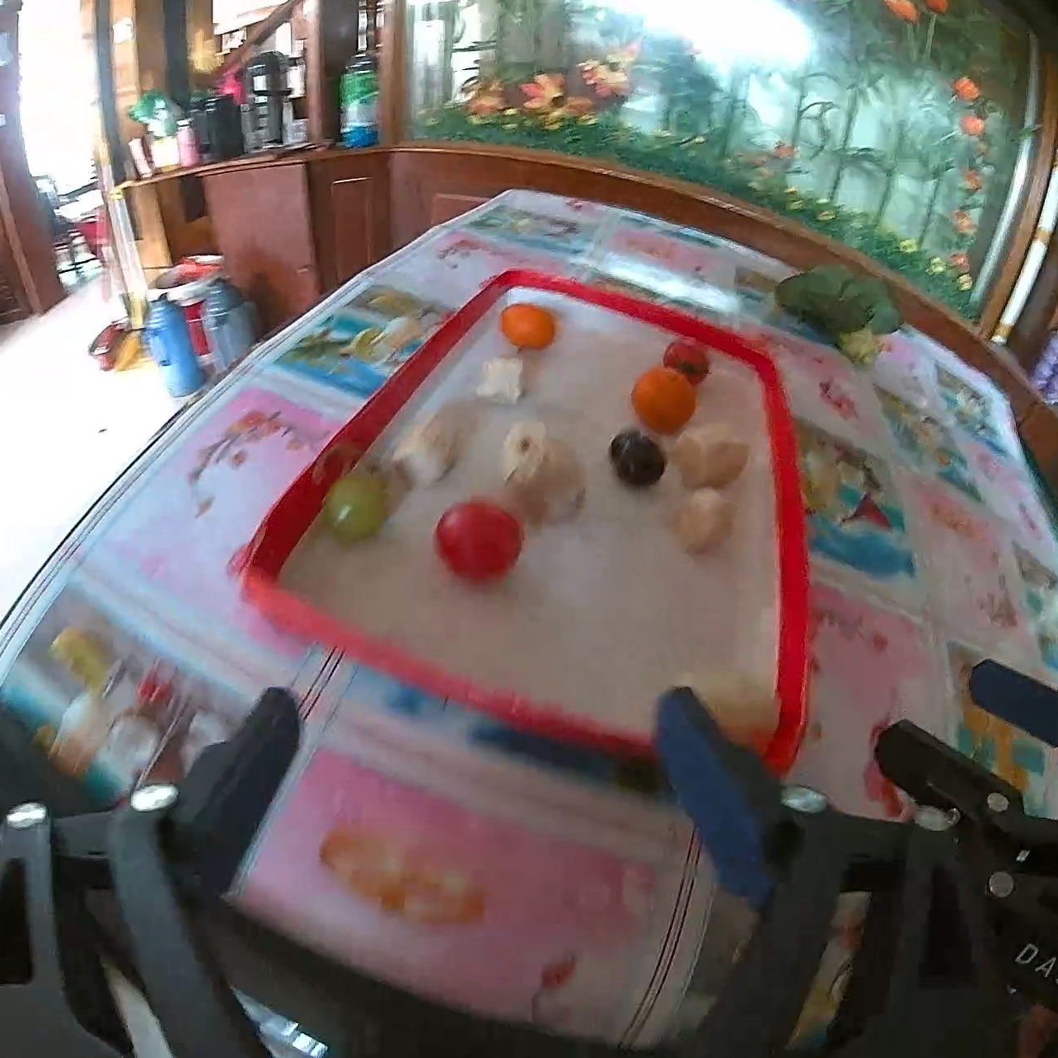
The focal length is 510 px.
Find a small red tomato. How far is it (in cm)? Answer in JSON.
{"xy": [476, 535], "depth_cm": 18.0}
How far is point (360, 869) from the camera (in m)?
0.131
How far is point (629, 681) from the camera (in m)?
0.175
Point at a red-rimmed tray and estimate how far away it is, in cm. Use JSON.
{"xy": [426, 375], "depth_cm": 26.2}
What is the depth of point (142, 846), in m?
0.053
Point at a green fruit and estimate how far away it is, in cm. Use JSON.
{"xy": [358, 498], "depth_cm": 19.5}
